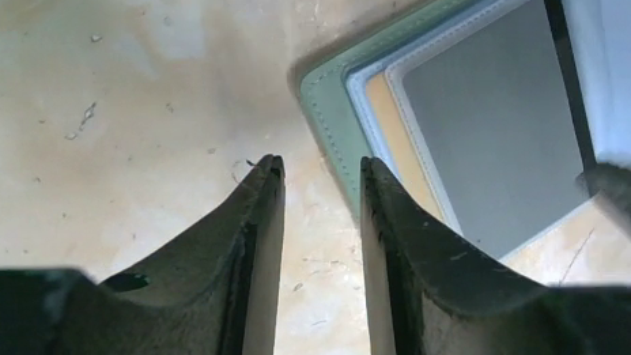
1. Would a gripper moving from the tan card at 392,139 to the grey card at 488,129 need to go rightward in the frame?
yes
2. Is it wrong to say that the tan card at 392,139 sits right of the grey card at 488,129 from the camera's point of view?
yes
